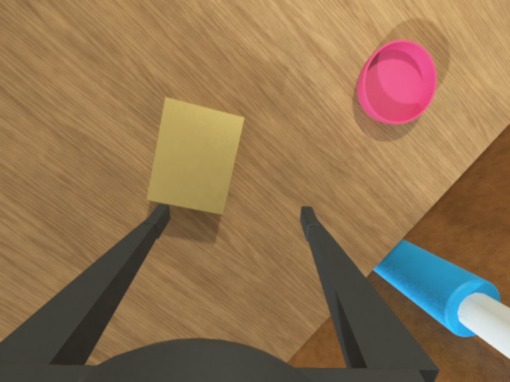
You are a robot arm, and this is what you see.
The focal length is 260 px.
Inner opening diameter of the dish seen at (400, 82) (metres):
0.089
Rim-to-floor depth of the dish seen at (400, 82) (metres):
0.016
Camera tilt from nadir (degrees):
12
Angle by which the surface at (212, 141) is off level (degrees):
0
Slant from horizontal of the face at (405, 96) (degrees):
0
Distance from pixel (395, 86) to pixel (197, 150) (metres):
0.254
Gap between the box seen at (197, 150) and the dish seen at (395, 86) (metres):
0.143
